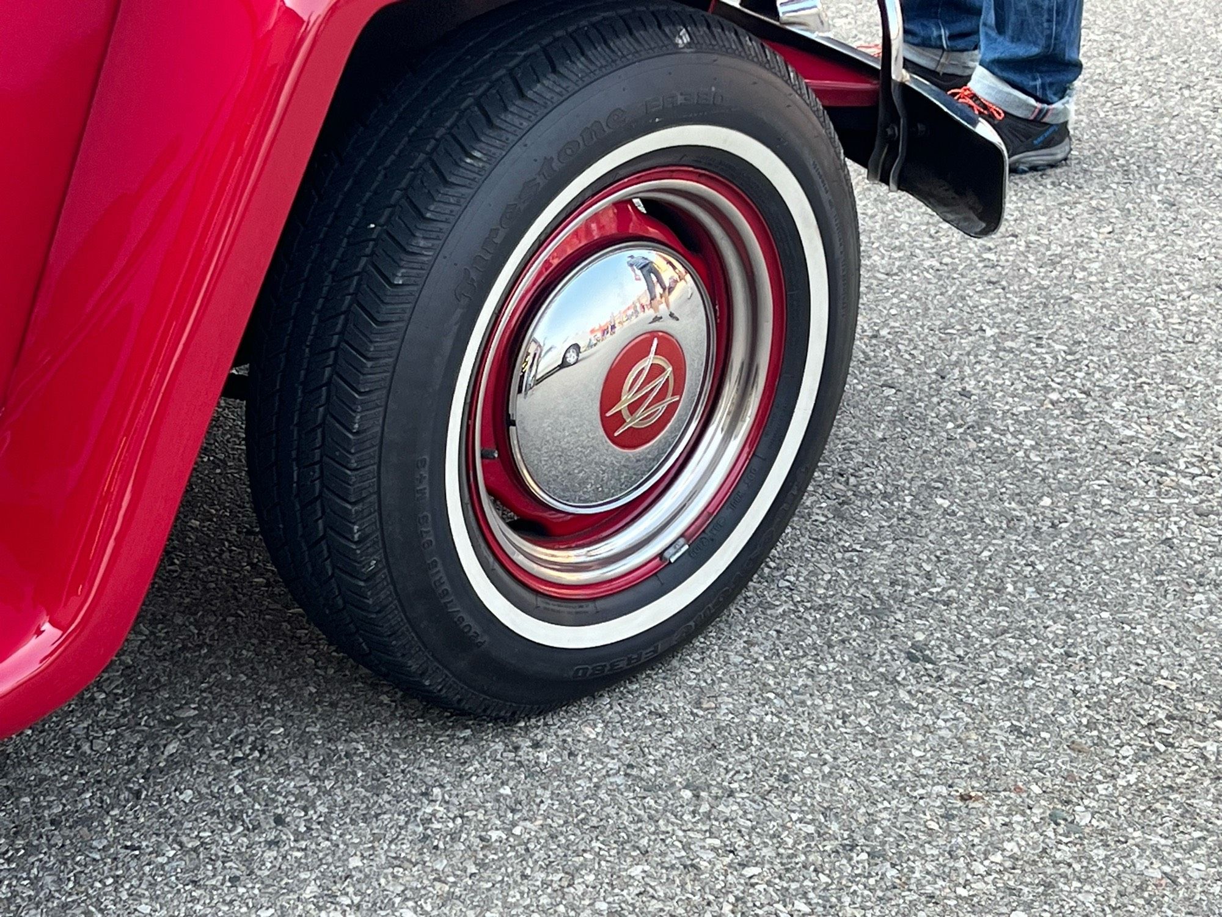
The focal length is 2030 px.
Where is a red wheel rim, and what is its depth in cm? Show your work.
Position in the image: (707, 430)
Edges: (546, 592), (722, 177)
Size in the image = √((722 − 546)² + (592 − 177)²) = 451 px
Real size ≈ 42.7 cm
Distance from the camera = focal length × real size / size in the image = 2030 × 42.7 / 451 = 192.2 cm
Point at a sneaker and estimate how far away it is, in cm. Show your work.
Position in the image: (1021, 134)
Edges: (952, 92), (1064, 160)
Size in the image = √((1064 − 952)² + (160 − 92)²) = 131 px
Real size ≈ 19.6 cm
Distance from the camera = focal length × real size / size in the image = 2030 × 19.6 / 131 = 303.7 cm
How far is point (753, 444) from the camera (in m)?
2.017
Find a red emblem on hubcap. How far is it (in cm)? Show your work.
Position in the image: (643, 390)
Edges: (619, 446), (665, 332)
Size in the image = √((665 − 619)² + (446 − 332)²) = 123 px
Real size ≈ 11.5 cm
Distance from the camera = focal length × real size / size in the image = 2030 × 11.5 / 123 = 189.8 cm
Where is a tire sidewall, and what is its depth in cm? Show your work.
Position in the image: (457, 325)
Edges: (457, 677), (726, 56)
Size in the image = √((726 − 457)² + (677 − 56)²) = 677 px
Real size ≈ 57.4 cm
Distance from the camera = focal length × real size / size in the image = 2030 × 57.4 / 677 = 172.1 cm
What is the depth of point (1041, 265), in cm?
275.9
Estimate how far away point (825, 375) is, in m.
2.008
